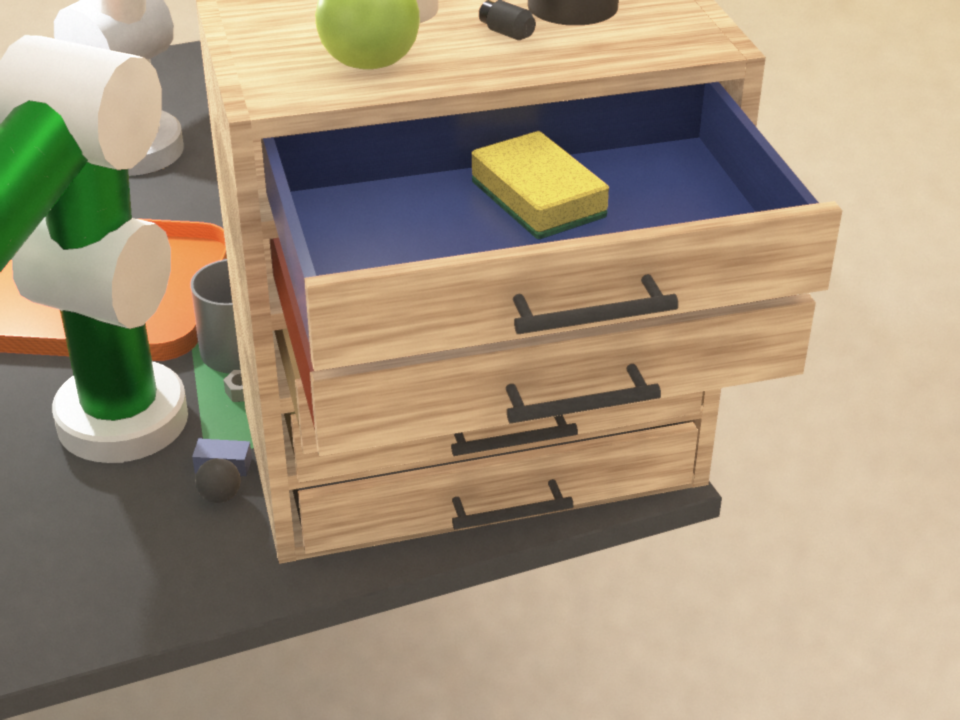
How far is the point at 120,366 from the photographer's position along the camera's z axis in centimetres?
143.1

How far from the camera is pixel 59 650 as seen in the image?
4.205 feet

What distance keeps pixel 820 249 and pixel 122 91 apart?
2.020 ft

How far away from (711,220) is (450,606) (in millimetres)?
1260

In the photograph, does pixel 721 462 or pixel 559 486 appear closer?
pixel 559 486

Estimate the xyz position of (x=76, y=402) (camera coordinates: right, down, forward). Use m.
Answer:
(-0.405, 0.043, 1.490)

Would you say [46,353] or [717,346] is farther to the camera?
[46,353]

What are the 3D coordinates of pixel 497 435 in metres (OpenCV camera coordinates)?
(0.016, 0.067, 1.321)

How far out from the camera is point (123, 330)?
1412mm

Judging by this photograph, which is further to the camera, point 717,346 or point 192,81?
point 192,81

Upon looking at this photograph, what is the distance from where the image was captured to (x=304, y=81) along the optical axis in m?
1.133

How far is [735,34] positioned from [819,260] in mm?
246

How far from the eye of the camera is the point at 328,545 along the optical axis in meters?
1.350

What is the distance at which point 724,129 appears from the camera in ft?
3.881

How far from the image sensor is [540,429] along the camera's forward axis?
50.81 inches

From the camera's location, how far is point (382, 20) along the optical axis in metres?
1.099

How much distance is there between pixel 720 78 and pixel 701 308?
22.3 cm
